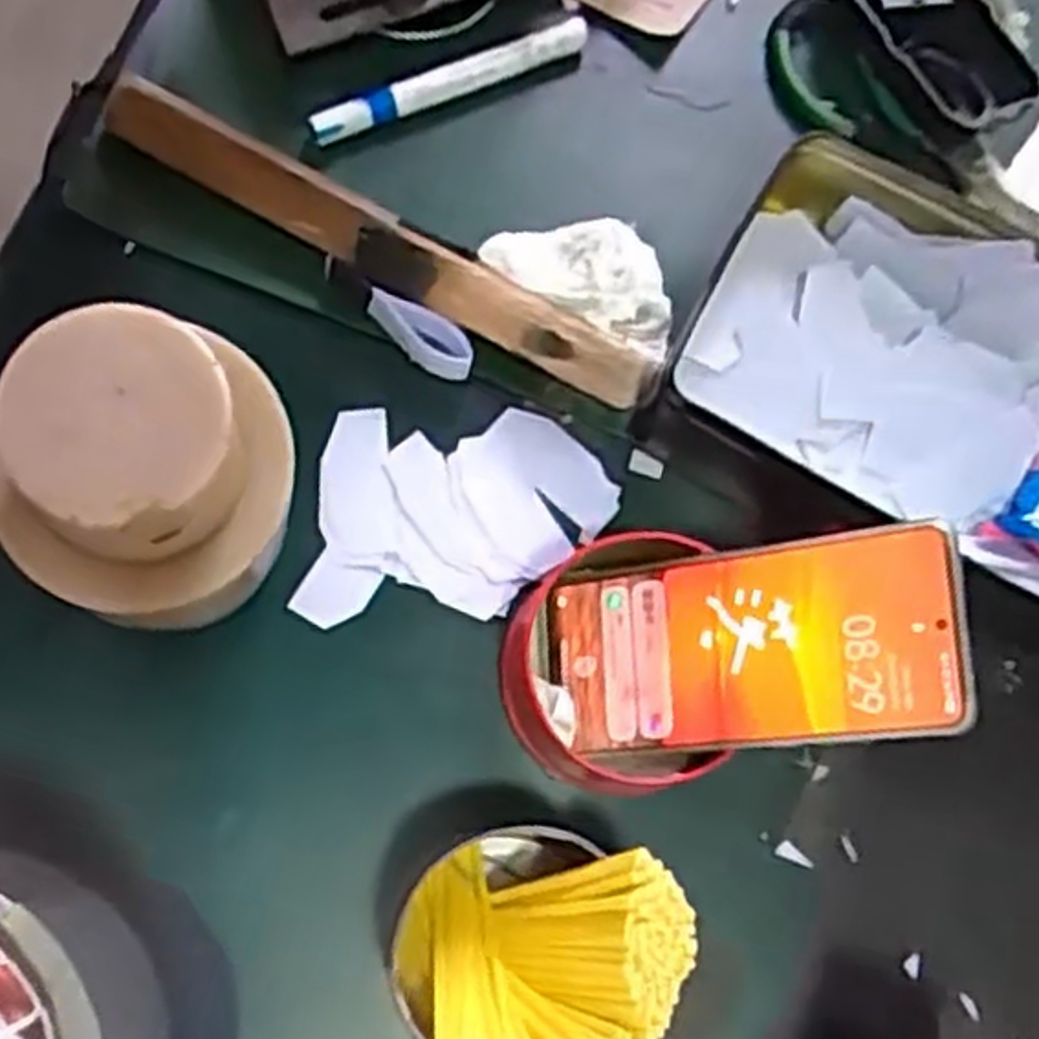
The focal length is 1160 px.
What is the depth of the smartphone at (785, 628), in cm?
45.1
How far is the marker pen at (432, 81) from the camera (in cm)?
56.4
